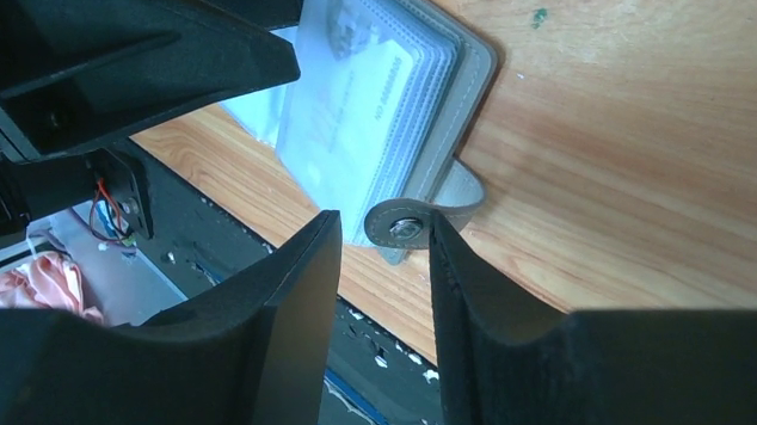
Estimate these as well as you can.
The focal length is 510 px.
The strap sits 0.5 cm from the gripper's fingertips.
